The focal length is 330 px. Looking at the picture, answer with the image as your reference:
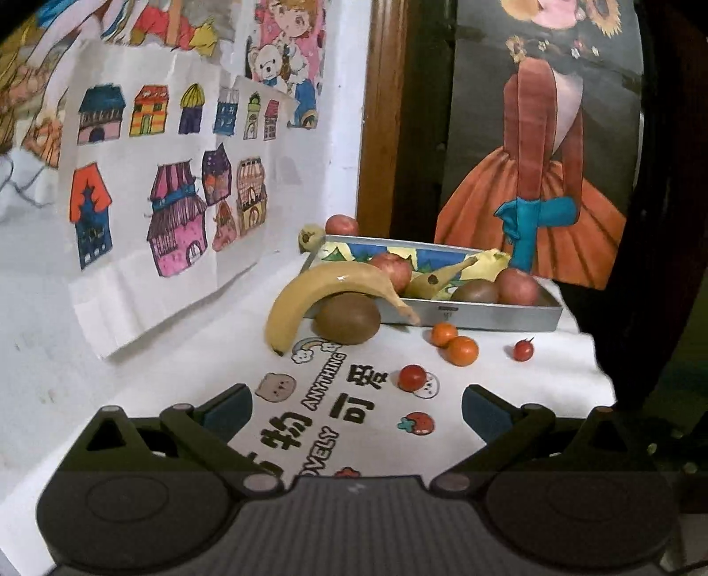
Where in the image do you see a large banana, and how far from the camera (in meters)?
[319, 294], 0.347 meters

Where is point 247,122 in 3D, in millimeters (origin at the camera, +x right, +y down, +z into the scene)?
(-137, -234, 350)

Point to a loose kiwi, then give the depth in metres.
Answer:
(348, 318), 0.335 metres

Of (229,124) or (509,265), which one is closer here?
(229,124)

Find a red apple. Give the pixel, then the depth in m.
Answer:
[341, 225], 0.641 m

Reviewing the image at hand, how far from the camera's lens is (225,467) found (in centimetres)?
6.6

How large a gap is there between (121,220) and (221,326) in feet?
0.569

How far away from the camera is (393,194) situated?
2.200 feet

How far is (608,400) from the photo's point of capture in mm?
273

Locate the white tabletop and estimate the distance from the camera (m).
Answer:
[561,355], 0.352 m

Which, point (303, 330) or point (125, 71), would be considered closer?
point (125, 71)

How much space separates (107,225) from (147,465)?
0.241 m

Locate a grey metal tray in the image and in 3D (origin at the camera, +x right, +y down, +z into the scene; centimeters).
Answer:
[487,315], at (16.0, 1.0, 37.8)

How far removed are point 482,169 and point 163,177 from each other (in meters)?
0.785

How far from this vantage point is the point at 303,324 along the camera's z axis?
381 millimetres

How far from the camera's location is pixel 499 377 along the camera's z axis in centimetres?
31.5

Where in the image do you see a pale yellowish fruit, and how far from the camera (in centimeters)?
[310, 237], 58.6 centimeters

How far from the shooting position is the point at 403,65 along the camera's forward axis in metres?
0.540

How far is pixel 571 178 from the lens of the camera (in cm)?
72.1

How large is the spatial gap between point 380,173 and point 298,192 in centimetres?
20.1

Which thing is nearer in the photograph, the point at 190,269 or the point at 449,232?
the point at 190,269

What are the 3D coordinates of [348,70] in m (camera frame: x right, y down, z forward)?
(-0.018, -0.503, 0.565)

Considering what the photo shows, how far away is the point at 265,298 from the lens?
43.0 cm
